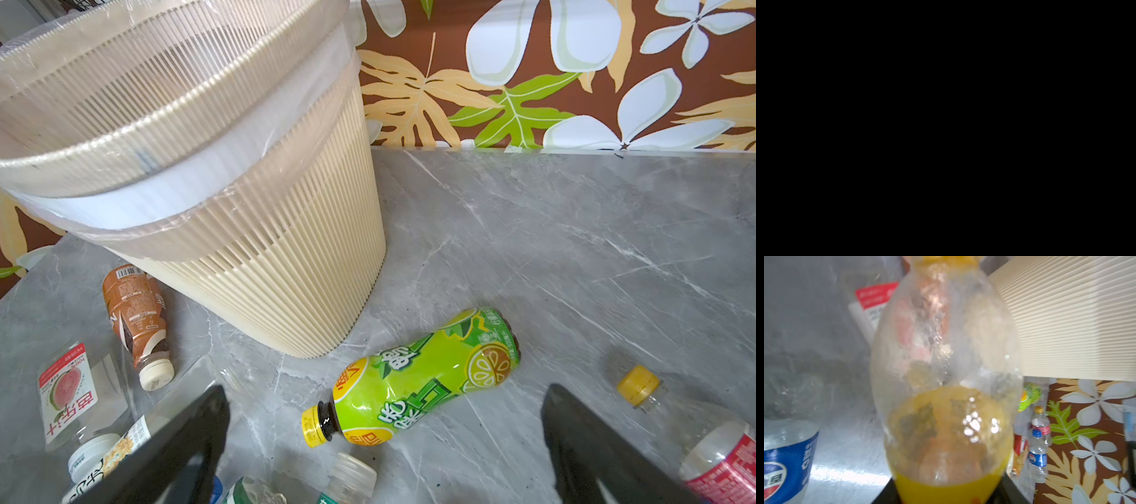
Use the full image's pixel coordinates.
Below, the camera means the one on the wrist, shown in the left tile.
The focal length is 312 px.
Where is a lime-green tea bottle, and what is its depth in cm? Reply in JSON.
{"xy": [418, 381], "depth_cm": 27.2}
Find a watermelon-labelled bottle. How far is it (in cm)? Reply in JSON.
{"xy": [65, 391], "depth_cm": 34.5}
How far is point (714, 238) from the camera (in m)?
0.362
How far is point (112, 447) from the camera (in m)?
0.315
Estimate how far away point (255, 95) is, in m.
0.153
